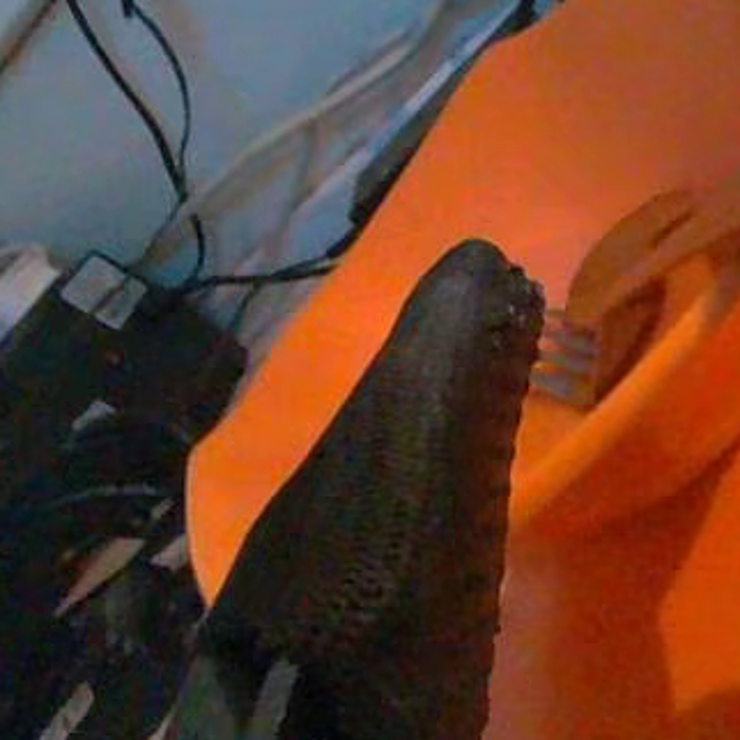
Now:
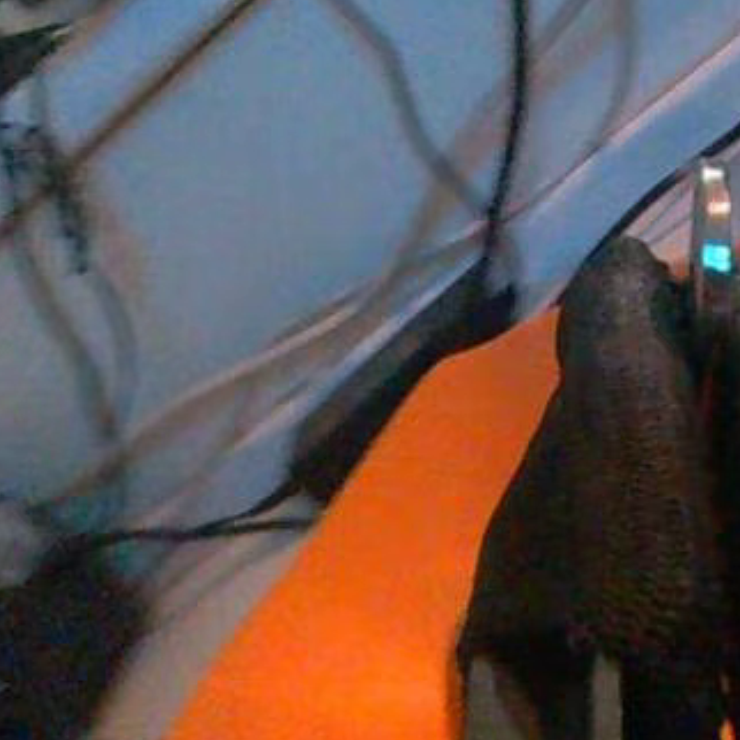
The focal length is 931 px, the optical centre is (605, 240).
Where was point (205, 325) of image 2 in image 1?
[261, 77]
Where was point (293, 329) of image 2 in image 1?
[346, 78]
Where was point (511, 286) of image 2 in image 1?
hidden
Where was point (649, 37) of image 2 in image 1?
out of view
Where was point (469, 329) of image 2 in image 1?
hidden
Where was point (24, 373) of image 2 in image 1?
[95, 134]
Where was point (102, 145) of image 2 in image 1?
out of view
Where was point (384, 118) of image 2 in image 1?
out of view
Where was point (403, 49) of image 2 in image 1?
out of view
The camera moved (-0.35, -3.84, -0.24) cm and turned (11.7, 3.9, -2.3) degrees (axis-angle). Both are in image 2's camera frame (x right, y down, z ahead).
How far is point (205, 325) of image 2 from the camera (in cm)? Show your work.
Match in image 1: (261, 77)
Lens distortion: small
Without the rotation = (261, 77) rotated by (-11.7, -3.9, 2.3) degrees = (196, 252)
Shift in y = 252 - 325 = -73 px
Pixels from centre = 252 - 240 = 12 px
Depth = (focal length · move down - pixels from centre · move ahead) / shift = (931 · (-3.84) - 12 · (-0.24)) / (-73) = (-3575.04 - (-2.88)) / (-73) = -3572.16 / (-73) = 48.9 cm
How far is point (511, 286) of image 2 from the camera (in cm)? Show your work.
Match in image 1: hidden, so can't triangulate
Estimated depth ≈ 45.6 cm
